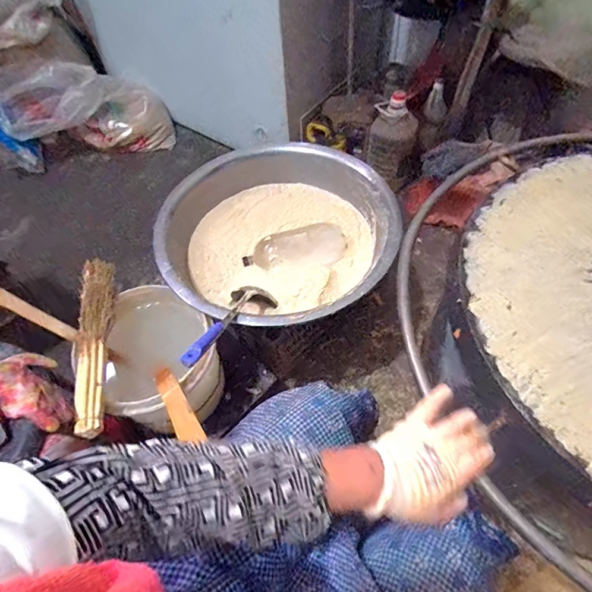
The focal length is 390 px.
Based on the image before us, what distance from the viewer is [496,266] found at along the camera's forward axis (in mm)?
592

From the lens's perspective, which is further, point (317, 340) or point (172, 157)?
point (172, 157)

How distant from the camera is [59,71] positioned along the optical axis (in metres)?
1.374

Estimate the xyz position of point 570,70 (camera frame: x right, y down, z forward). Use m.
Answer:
(0.750, -0.617, 1.066)

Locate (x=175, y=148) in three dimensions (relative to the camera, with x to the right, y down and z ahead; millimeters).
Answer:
(-544, -662, 1754)

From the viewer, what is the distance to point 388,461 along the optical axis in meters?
0.389

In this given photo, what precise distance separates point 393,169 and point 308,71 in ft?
1.435

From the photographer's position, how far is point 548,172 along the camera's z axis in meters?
0.690

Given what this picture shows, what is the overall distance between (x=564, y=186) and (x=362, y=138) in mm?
829

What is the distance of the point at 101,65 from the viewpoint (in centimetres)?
140.6

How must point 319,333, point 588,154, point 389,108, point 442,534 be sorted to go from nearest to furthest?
point 442,534 < point 588,154 < point 319,333 < point 389,108

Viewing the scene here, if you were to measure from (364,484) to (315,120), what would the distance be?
4.286 ft

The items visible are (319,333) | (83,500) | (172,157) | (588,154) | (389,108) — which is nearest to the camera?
(83,500)

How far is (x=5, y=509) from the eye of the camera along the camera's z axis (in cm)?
22.3

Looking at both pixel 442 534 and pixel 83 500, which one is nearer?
pixel 83 500

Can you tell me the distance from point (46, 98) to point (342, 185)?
1.266 m

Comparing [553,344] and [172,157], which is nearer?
[553,344]

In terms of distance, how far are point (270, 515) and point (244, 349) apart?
1.820ft

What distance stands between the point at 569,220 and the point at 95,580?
29.40 inches

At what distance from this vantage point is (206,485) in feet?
1.042

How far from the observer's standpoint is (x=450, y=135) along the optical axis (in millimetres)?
1277

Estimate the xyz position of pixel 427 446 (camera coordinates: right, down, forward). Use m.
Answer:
(0.137, 0.156, 0.405)

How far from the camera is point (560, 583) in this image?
32.35 inches
